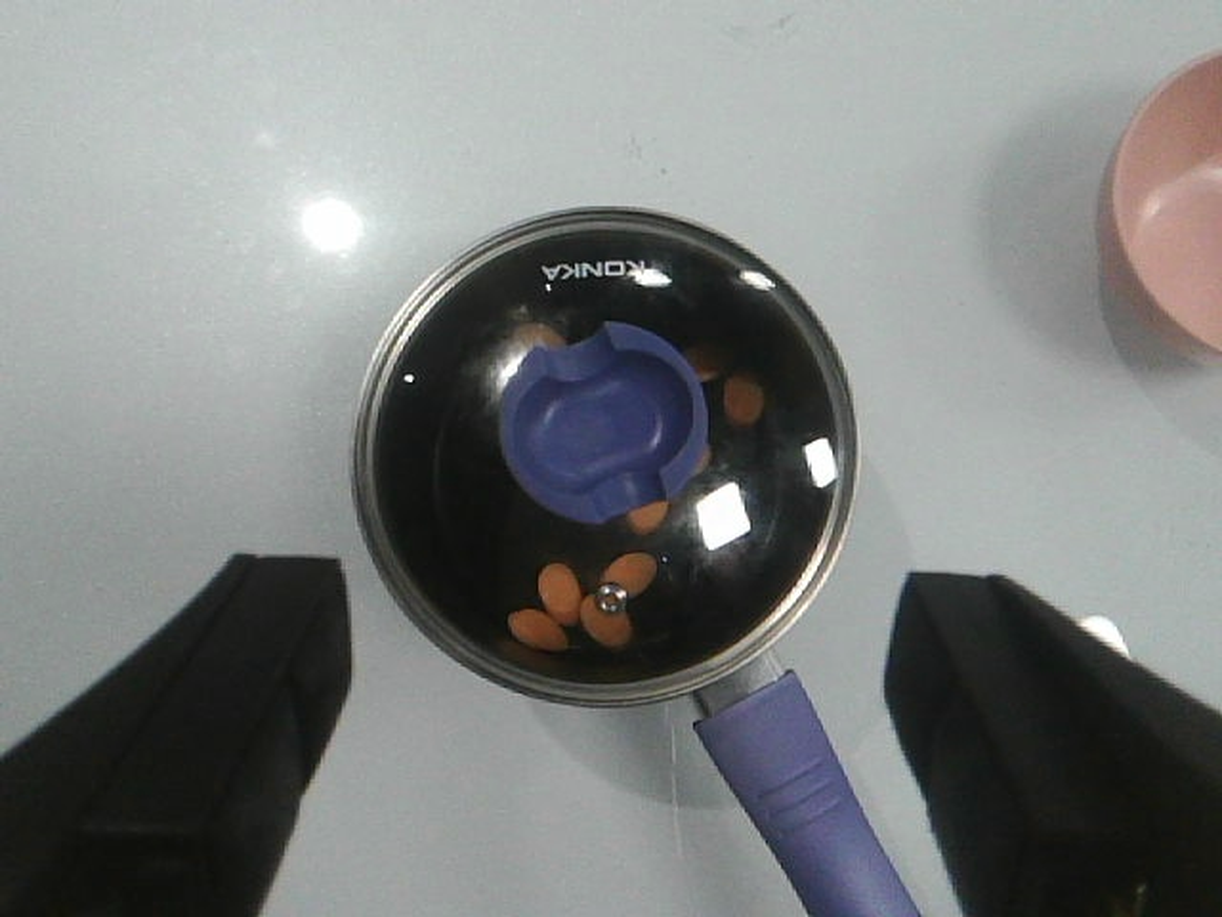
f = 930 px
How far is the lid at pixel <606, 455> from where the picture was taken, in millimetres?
274 millimetres
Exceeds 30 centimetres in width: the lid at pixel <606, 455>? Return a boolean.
false
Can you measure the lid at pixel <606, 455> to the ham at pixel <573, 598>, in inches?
2.3 inches
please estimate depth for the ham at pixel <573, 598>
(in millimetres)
307 millimetres
